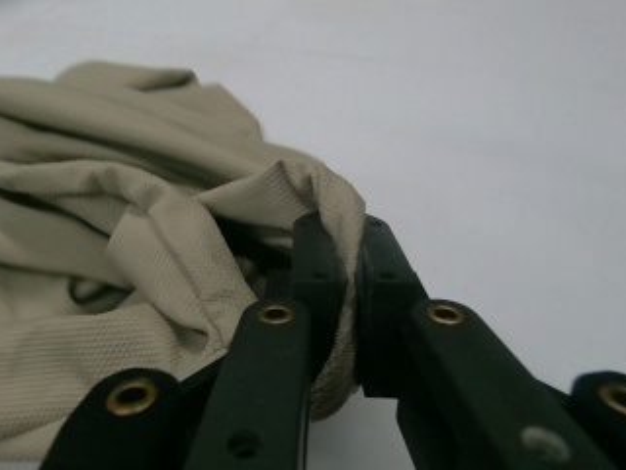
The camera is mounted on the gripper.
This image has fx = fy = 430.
<question>How far is the cloth at 85,255 located from the surface at 478,177? Roughly is fine.</question>
<answer>approx. 0.19 meters</answer>
<question>Give the depth of the cloth at 85,255 relative to the camera. Roughly is fine.</question>
<answer>approx. 0.16 meters</answer>
<question>Would the surface at 460,65 be farther from the viewpoint than the surface at 470,116? Write 1 for yes and 0 for no.</question>
<answer>1</answer>
<question>The surface at 94,373 — depth? Roughly is fine.</question>
<answer>approx. 0.10 meters</answer>
<question>please estimate depth for the surface at 478,177
Roughly is fine.</question>
<answer>approx. 0.22 meters</answer>
<question>How far is the surface at 14,228 from me, looking through this camera? Roughly is fine.</question>
<answer>approx. 0.16 meters</answer>
